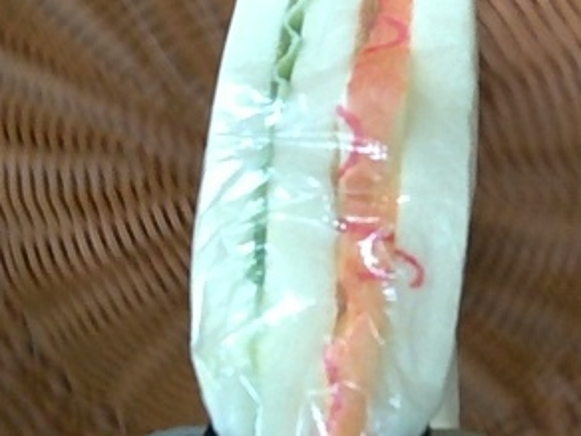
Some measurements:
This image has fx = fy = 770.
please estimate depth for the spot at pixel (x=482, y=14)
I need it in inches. Estimated at 8.1 in.
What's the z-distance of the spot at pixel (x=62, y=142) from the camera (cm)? Estimated at 24.7 cm.
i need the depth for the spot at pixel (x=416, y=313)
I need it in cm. Roughly 12.2 cm.
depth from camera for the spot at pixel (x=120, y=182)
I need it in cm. 24.9 cm.
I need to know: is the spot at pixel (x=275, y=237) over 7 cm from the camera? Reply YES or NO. YES.
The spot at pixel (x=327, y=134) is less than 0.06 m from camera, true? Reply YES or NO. NO.
